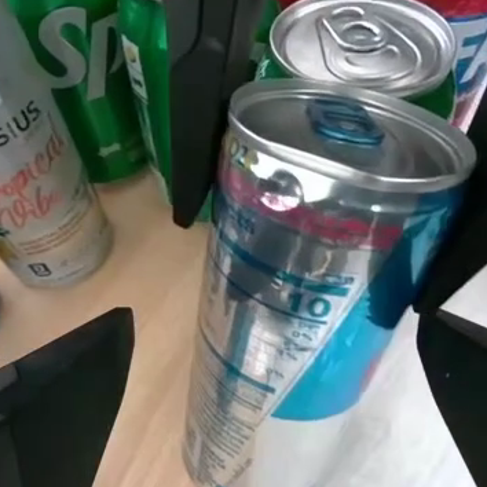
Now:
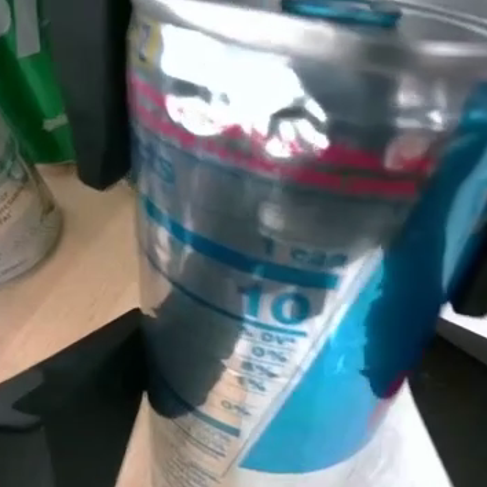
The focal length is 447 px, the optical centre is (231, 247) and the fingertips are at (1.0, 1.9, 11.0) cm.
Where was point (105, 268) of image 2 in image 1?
[150, 274]
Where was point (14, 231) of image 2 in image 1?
[80, 242]
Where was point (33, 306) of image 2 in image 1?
[91, 303]
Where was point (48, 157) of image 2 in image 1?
[101, 178]
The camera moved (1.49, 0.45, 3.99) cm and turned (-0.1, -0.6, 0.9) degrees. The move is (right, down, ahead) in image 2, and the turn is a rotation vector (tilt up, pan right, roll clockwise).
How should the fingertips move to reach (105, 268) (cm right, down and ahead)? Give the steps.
In image 1: (150, 274)
Lens distortion: small
Corrected for the turn = (150, 274) rotated by (0.1, 0.6, -0.9) degrees = (155, 274)
Shift in x = 155 − 105 = 50 px
Pixels from centre = 155 − 231 = -76 px
Depth = (focal length × move right − pixels from centre × move ahead) ÷ shift = (447 × 1.49 − (-76) × 3.99) ÷ 50 = (666.03 − (-303.24)) ÷ 50 = 969.27 ÷ 50 = 19.4 cm
Right of the camera = (x − centre x) × depth ÷ focal length = (105 − 231) × 19.4 ÷ 447 = -5.5 cm
Down from the camera = (y − centre y) × depth ÷ focal length = (268 − 247) × 19.4 ÷ 447 = 0.9 cm
From the fingertips = (right, down, depth) − fingertips = (-5.5, 0.9, 19.4) − (1.0, 1.9, 11.0) = (-6.5, -1.0, 8.4) cm
Between the fingers? no
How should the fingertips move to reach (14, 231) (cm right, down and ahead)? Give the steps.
In image 1: (80, 242)
Lens distortion: small
Corrected for the turn = (80, 242) rotated by (0.1, 0.6, -0.9) degrees = (85, 244)
Shift in x = 85 − 14 = 71 px
Pixels from centre = 85 − 231 = -146 px
Depth = (focal length × move right − pixels from centre × move ahead) ÷ shift = (447 × 1.49 − (-146) × 3.99) ÷ 71 = (666.03 − (-582.54)) ÷ 71 = 1248.57 ÷ 71 = 17.6 cm
Right of the camera = (x − centre x) × depth ÷ focal length = (14 − 231) × 17.6 ÷ 447 = -8.5 cm
Down from the camera = (y − centre y) × depth ÷ focal length = (231 − 247) × 17.6 ÷ 447 = -0.6 cm
From the fingertips = (right, down, depth) − fingertips = (-8.5, -0.6, 17.6) − (1.0, 1.9, 11.0) = (-9.5, -2.5, 6.6) cm
Between the fingers? no
